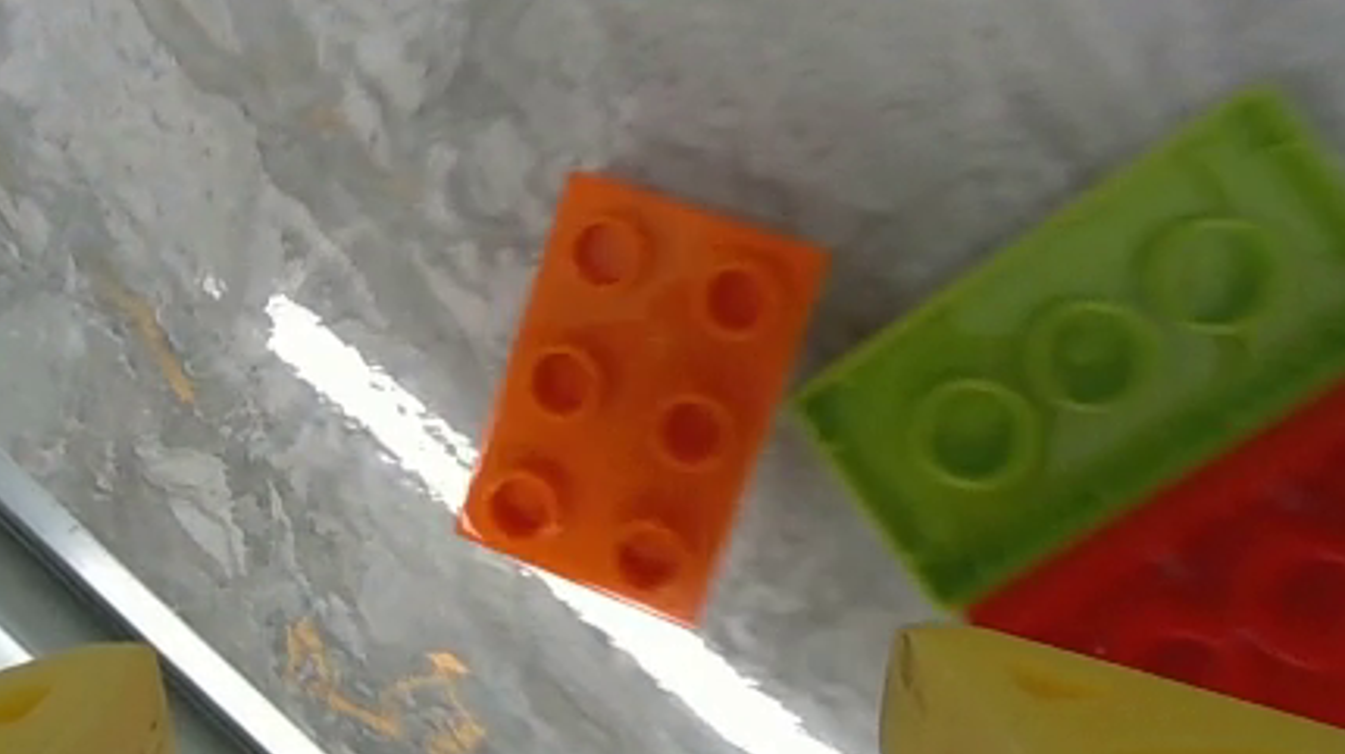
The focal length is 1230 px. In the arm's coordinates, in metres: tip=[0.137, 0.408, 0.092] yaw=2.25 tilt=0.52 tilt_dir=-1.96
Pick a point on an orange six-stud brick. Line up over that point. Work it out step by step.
Orange six-stud brick: at (645, 398)
Spot straight below the gripper: (641, 533)
Offset right in the picture ~ 0.000 m
Offset up in the picture ~ 0.016 m
Picture right, in the arm's axes = (cos(yaw), sin(yaw)) = (cos(2.25), sin(2.25)) = (-0.628, 0.778)
Picture up, in the arm's axes = (-sin(yaw), cos(yaw)) = (-0.778, -0.628)
Move = offset right * picture right + offset up * picture up = 0.000 * (-0.628, 0.778) + 0.016 * (-0.778, -0.628) = (-0.012, -0.010) m
New position = tip + move = (0.137, 0.408) + (-0.012, -0.010) = (0.125, 0.398) m
Distance to move = sqrt((-0.012)**2 + (-0.010)**2) = 0.016 m
Lined up already (within 0.02 m)? 0.016 < 0.02, so yes
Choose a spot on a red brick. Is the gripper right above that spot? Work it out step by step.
Red brick: at (1258, 570)
Spot straight below the gripper: (641, 533)
Offset right in the picture ~ 0.065 m
Offset up in the picture ~ -0.002 m
Picture right, in the arm's axes = (cos(yaw), sin(yaw)) = (cos(2.25), sin(2.25)) = (-0.628, 0.778)
Picture up, in the arm's axes = (-sin(yaw), cos(yaw)) = (-0.778, -0.628)
Move = offset right * picture right + offset up * picture up = 0.065 * (-0.628, 0.778) + (-0.002) * (-0.778, -0.628) = (-0.039, 0.052) m
New position = tip + move = (0.137, 0.408) + (-0.039, 0.052) = (0.098, 0.460) m
Distance to move = sqrt((-0.039)**2 + 0.052**2) = 0.065 m
Lined up (within 0.02 m)? 0.065 >= 0.02, so no
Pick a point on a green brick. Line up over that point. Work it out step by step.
Green brick: at (1115, 342)
Spot straight below the gripper: (641, 533)
Offset right in the picture ~ 0.053 m
Offset up in the picture ~ 0.021 m
Picture right, in the arm's axes = (cos(yaw), sin(yaw)) = (cos(2.25), sin(2.25)) = (-0.628, 0.778)
Picture up, in the arm's axes = (-sin(yaw), cos(yaw)) = (-0.778, -0.628)
Move = offset right * picture right + offset up * picture up = 0.053 * (-0.628, 0.778) + 0.021 * (-0.778, -0.628) = (-0.050, 0.028) m
New position = tip + move = (0.137, 0.408) + (-0.050, 0.028) = (0.087, 0.436) m
Distance to move = sqrt((-0.050)**2 + 0.028**2) = 0.057 m
Lined up already (within 0.02 m)? 0.057 >= 0.02, so no
